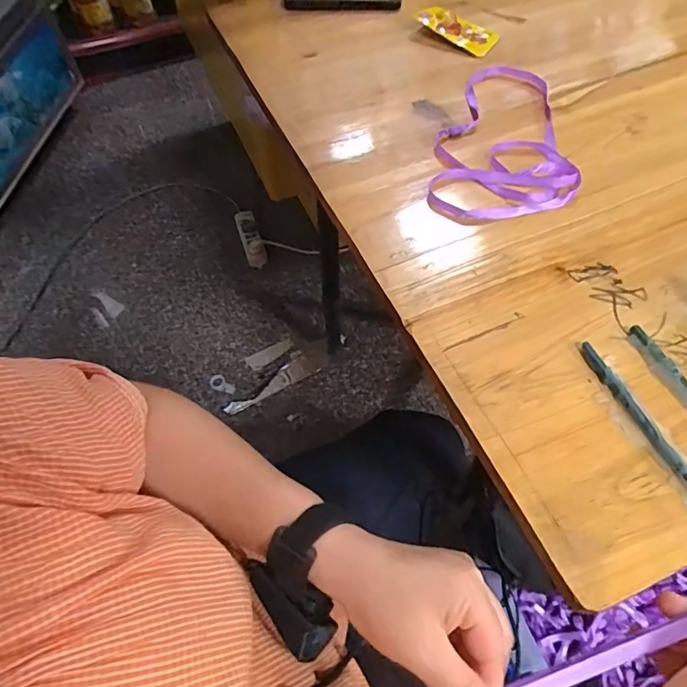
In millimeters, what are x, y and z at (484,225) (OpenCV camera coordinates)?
(133, -111, 487)

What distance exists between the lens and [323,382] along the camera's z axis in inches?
49.33

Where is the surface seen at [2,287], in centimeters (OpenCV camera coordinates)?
(-101.5, -16.6, 152.9)

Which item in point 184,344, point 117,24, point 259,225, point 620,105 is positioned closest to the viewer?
point 620,105

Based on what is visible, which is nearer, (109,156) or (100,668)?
(100,668)

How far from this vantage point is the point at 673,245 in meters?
0.472

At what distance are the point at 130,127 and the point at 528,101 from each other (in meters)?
1.994

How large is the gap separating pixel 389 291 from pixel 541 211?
18.0 centimetres

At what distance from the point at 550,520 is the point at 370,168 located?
1.223 feet

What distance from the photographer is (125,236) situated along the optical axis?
63.56 inches

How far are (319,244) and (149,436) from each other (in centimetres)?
104.6

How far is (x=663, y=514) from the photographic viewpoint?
13.43 inches

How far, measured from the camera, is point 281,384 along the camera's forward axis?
4.106 ft

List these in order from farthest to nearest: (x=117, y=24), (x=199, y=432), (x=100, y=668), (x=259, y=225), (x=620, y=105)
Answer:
1. (x=117, y=24)
2. (x=259, y=225)
3. (x=620, y=105)
4. (x=199, y=432)
5. (x=100, y=668)

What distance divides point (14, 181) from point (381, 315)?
4.311 feet

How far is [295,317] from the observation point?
1367mm

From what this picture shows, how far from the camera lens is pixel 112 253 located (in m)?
1.570

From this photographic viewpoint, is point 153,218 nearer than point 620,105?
No

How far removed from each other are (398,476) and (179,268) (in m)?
1.083

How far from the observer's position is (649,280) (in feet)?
1.473

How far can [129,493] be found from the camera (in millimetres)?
331

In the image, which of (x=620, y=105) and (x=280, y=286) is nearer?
(x=620, y=105)

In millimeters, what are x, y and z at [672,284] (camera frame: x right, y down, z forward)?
(287, -52, 448)
